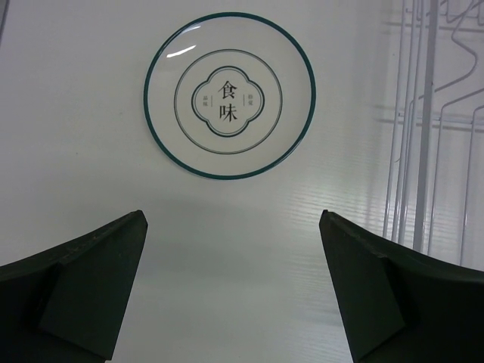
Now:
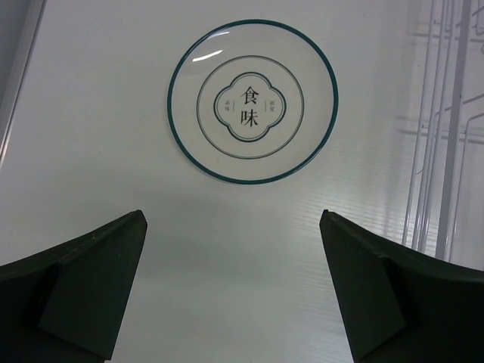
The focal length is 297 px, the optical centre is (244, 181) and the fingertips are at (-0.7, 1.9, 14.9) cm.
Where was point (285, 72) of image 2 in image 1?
[262, 65]
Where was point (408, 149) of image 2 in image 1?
[386, 137]
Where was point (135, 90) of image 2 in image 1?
[110, 88]
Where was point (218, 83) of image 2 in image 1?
[195, 78]
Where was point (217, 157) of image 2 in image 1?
[197, 153]
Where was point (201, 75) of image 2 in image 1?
[177, 71]
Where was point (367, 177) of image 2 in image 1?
[347, 167]
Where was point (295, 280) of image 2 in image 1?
[282, 273]
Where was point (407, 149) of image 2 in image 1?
[385, 137]
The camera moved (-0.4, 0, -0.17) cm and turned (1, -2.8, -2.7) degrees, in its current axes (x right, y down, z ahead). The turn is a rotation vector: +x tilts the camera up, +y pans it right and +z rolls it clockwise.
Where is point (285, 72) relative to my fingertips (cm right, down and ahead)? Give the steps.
Match in image 1: (262, 65)
Lens distortion: small
Corrected for the turn = (262, 65) rotated by (-1, 2.8, 2.7) degrees = (282, 72)
Shift in x = 282 - 285 = -3 px, too small to triangulate
Depth by eye ≈ 32.8 cm
Right of the camera ≈ 4.5 cm
Down from the camera ≈ -12.2 cm
From the fingertips = (right, down, depth) - fingertips = (4.5, -12.2, 32.8) - (-0.7, 1.9, 14.9) = (5.2, -14.1, 17.9) cm
If I closed now, would that point be between the fingertips? no
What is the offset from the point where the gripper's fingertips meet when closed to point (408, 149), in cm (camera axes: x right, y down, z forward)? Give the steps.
Match in image 1: (386, 137)
Lens distortion: small
Corrected for the turn = (386, 137) rotated by (-1, 2.8, 2.7) degrees = (406, 148)
Shift in x = 406 - 408 = -2 px, too small to triangulate
Depth by eye ≈ 30.8 cm
Right of the camera ≈ 17.2 cm
Down from the camera ≈ -3.4 cm
From the fingertips = (right, down, depth) - fingertips = (17.2, -3.4, 30.8) - (-0.7, 1.9, 14.9) = (17.9, -5.3, 15.9) cm
If I closed now, would that point be between the fingertips? no
